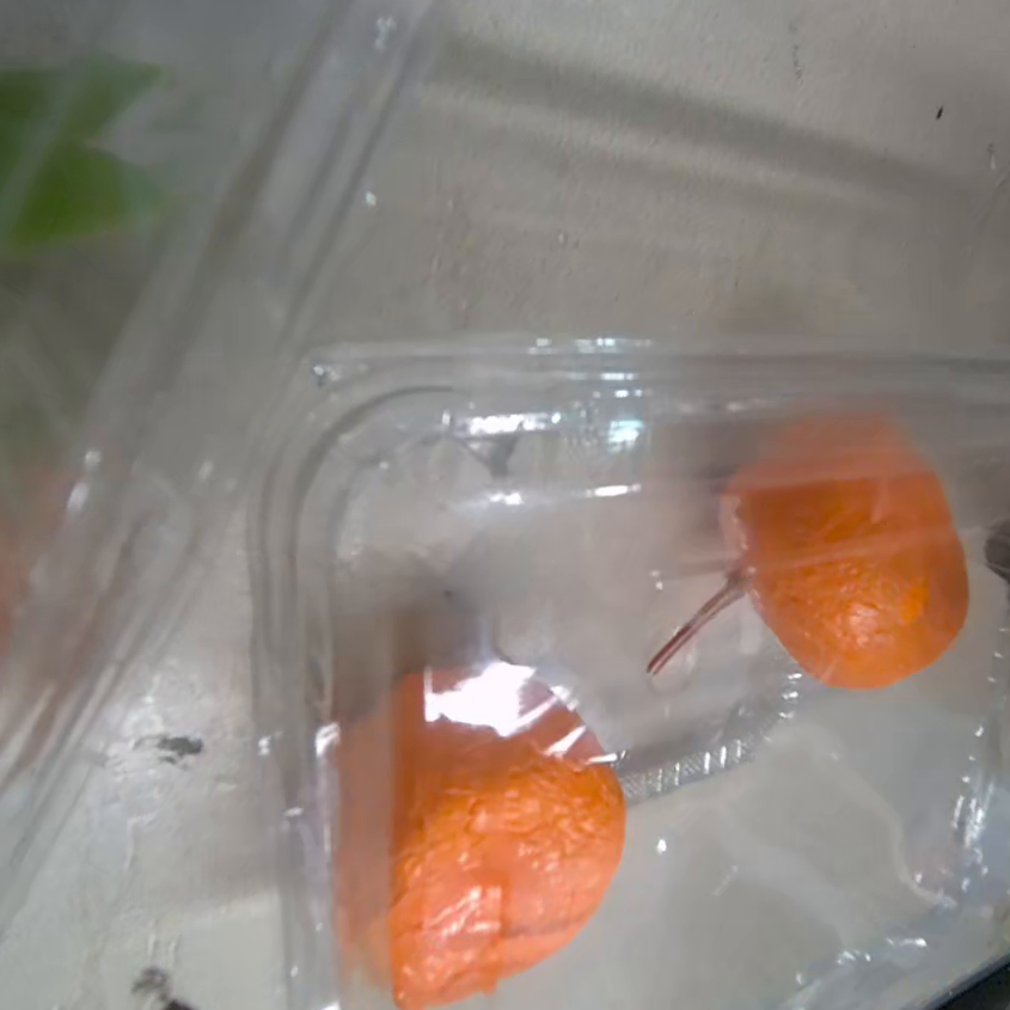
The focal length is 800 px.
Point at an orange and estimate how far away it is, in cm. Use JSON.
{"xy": [495, 799], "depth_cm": 13.8}
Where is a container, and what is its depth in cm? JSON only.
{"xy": [512, 509], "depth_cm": 15.4}
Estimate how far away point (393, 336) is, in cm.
13.8
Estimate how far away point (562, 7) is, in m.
0.138
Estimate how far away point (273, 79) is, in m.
0.117
